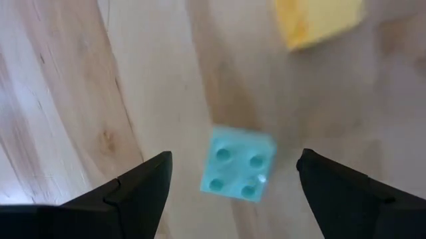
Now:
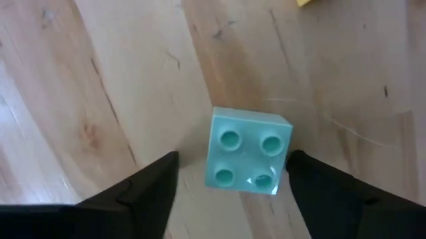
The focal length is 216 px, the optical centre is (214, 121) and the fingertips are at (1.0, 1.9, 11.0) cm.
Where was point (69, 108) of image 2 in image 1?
[93, 117]
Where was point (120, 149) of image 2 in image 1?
[132, 153]
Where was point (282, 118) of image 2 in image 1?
[267, 140]
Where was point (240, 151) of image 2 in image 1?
[231, 165]
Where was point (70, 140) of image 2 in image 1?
[91, 143]
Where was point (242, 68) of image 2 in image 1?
[240, 95]
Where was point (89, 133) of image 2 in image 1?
[107, 138]
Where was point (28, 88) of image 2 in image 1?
[60, 97]
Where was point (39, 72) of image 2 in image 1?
[71, 85]
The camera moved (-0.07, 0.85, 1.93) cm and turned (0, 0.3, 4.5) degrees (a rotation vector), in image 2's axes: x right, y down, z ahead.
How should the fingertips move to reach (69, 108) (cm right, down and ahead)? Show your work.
In image 1: (93, 117)
Lens distortion: small
Without the rotation = (93, 117) rotated by (0, -0.3, -4.5) degrees = (92, 127)
Disparity in x = 92 - 69 = 23 px
Pixels from centre = 92 - 214 = -122 px
Depth = (focal length * move right - pixels from centre * move ahead) / disparity = (216 * (-0.07) - (-122) * 1.93) / 23 = (-15.12 - (-235.46)) / 23 = 220.34 / 23 = 9.6 cm
Right of the camera = (x - centre x) * depth / focal length = (69 - 214) * 9.6 / 216 = -6.4 cm
Down from the camera = (y - centre y) * depth / focal length = (108 - 121) * 9.6 / 216 = -0.6 cm
Offset = (right, down, depth) - fingertips = (-6.4, -0.6, 9.6) - (1.0, 1.9, 11.0) = (-7.4, -2.5, -1.4) cm
Between the fingers? no
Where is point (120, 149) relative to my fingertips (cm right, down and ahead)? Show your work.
In image 1: (132, 153)
Lens distortion: small
Without the rotation = (132, 153) rotated by (0, -0.3, -4.5) degrees = (133, 159)
Disparity in x = 133 - 120 = 13 px
Pixels from centre = 133 - 214 = -81 px
Depth = (focal length * move right - pixels from centre * move ahead) / disparity = (216 * (-0.07) - (-81) * 1.93) / 13 = (-15.12 - (-156.33)) / 13 = 141.21 / 13 = 10.9 cm
Right of the camera = (x - centre x) * depth / focal length = (120 - 214) * 10.9 / 216 = -4.7 cm
Down from the camera = (y - centre y) * depth / focal length = (149 - 121) * 10.9 / 216 = 1.4 cm
Offset = (right, down, depth) - fingertips = (-4.7, 1.4, 10.9) - (1.0, 1.9, 11.0) = (-5.7, -0.5, -0.1) cm
Between the fingers? no
